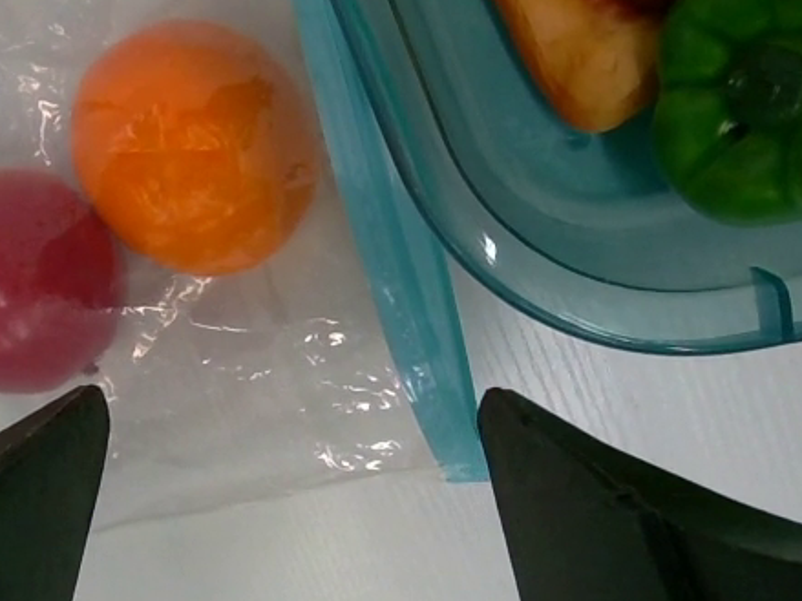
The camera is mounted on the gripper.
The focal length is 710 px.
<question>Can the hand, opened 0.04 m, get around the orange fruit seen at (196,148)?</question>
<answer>nope</answer>
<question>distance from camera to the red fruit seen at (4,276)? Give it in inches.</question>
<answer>around 8.4 in</answer>
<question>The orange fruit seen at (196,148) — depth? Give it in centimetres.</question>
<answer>around 21.1 cm</answer>
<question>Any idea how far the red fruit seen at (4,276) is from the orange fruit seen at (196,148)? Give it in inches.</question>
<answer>around 2.7 in</answer>
